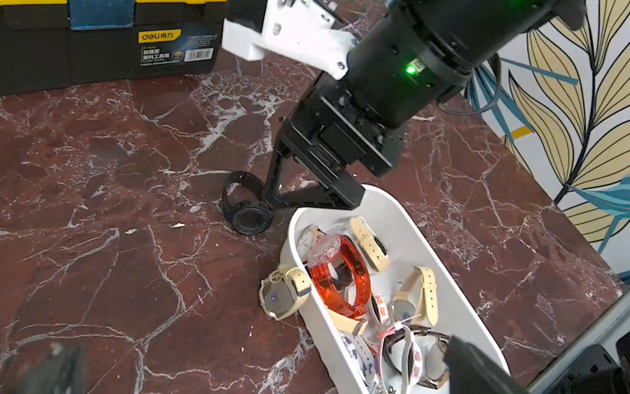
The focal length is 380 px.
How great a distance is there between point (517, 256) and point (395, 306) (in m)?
0.255

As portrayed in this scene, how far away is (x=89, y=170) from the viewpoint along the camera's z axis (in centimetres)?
39.1

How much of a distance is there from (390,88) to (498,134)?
0.630 metres

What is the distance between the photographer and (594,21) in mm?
653

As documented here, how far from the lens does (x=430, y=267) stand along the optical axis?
46.1 centimetres

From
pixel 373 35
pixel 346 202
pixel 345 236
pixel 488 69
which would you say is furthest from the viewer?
pixel 488 69

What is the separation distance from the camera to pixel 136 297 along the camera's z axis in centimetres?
35.5

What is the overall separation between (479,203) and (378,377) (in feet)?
1.115

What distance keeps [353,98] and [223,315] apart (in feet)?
0.824

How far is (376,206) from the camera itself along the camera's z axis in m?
0.481

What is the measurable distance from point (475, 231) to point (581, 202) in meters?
0.280

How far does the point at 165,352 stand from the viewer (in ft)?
1.136

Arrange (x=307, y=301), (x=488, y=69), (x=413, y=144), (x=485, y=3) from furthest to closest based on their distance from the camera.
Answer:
(x=488, y=69)
(x=413, y=144)
(x=307, y=301)
(x=485, y=3)

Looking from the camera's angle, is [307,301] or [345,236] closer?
[307,301]

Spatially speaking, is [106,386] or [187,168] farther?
[187,168]

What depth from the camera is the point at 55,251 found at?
0.340 metres

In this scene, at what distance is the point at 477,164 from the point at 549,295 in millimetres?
212

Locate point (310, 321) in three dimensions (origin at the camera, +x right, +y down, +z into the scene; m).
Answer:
(-0.008, 0.112, 0.391)

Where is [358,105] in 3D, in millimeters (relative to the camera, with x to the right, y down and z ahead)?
(27, -56, 243)

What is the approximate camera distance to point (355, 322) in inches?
16.00

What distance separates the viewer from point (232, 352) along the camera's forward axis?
37.3 cm

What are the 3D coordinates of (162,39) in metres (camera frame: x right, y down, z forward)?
(-0.195, -0.187, 0.438)

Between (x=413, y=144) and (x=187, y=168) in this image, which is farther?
(x=413, y=144)
